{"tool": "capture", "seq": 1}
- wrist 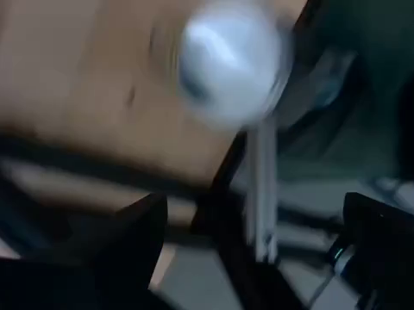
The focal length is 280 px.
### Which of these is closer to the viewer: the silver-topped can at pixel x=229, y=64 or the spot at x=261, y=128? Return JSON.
{"estimate": "silver-topped can at pixel x=229, y=64"}

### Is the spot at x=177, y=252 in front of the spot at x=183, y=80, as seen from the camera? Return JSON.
{"estimate": false}

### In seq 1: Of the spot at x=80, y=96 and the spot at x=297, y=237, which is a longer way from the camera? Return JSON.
{"estimate": "spot at x=297, y=237"}

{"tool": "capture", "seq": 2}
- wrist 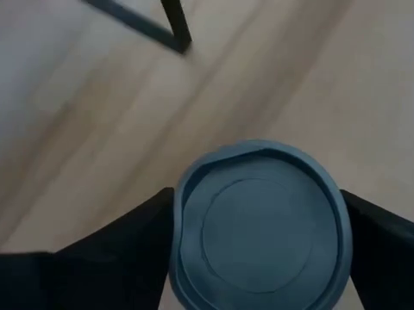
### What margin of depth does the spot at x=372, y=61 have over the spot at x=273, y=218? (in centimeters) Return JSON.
{"estimate_cm": 7.2}

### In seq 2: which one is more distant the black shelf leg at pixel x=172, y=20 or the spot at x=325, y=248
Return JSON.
{"estimate": "black shelf leg at pixel x=172, y=20"}

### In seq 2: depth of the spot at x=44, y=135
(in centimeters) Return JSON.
{"estimate_cm": 17.6}

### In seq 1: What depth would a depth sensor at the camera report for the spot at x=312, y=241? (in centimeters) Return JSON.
{"estimate_cm": 38.8}

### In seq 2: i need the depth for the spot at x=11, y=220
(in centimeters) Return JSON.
{"estimate_cm": 16.6}

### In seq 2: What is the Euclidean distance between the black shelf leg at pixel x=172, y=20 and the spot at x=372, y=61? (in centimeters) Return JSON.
{"estimate_cm": 12.1}

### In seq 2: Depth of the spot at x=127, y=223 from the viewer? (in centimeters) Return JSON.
{"estimate_cm": 7.7}

